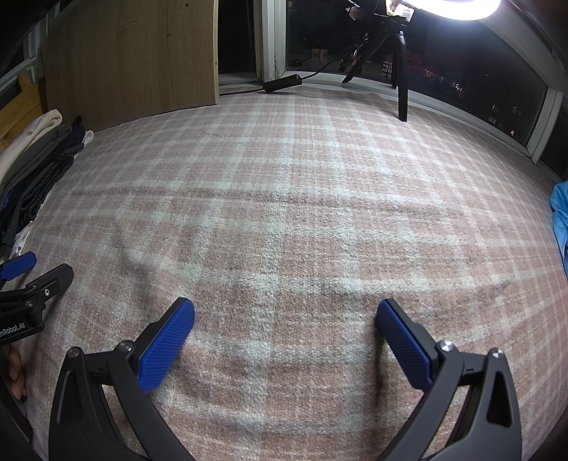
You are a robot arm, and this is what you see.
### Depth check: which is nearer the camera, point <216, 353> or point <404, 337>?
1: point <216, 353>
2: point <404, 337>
2

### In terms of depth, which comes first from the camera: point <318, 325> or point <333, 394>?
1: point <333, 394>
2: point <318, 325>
1

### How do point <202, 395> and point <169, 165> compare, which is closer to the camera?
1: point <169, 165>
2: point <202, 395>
2

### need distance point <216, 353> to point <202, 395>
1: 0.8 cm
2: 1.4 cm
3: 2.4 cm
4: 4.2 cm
3

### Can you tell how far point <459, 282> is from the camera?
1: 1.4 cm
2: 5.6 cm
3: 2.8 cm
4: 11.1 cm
4

